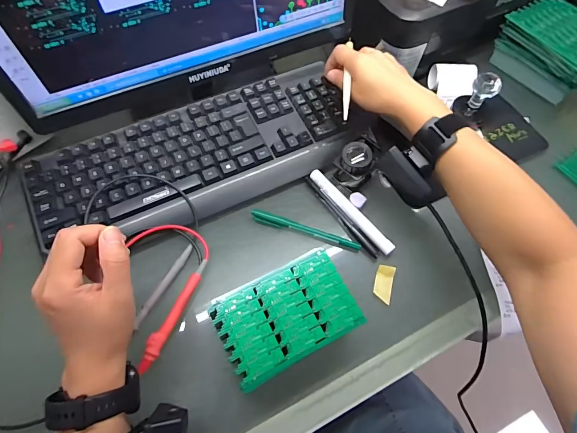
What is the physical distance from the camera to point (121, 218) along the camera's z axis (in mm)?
405

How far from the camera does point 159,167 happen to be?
0.431 m

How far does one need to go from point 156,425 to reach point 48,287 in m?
0.140

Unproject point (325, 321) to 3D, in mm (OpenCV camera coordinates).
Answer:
(36, 103, 338)

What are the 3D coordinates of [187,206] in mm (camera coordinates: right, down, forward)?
(-124, -12, 422)

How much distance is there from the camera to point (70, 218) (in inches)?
15.80

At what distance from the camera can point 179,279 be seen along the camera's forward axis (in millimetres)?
403

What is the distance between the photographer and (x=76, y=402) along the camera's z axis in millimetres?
257

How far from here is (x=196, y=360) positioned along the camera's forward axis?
38.2 centimetres

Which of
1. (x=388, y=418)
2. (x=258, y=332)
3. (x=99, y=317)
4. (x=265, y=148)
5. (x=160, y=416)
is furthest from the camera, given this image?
(x=388, y=418)

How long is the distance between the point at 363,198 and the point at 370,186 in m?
0.034

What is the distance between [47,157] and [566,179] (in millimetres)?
694

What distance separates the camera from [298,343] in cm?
32.8

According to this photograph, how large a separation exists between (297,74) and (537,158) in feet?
1.211

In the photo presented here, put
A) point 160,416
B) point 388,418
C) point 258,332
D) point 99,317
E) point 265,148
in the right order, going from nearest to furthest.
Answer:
point 99,317
point 160,416
point 258,332
point 265,148
point 388,418

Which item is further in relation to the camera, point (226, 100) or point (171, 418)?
point (226, 100)

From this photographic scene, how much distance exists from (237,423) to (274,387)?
0.160 feet

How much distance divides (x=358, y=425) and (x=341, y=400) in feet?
0.755

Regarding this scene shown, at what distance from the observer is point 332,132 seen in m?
0.475

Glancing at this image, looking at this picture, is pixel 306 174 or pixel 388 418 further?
pixel 388 418

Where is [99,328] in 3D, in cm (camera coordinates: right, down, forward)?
(-14.1, 8.3, 25.7)

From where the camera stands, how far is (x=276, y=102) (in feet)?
1.585

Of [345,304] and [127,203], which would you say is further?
[127,203]
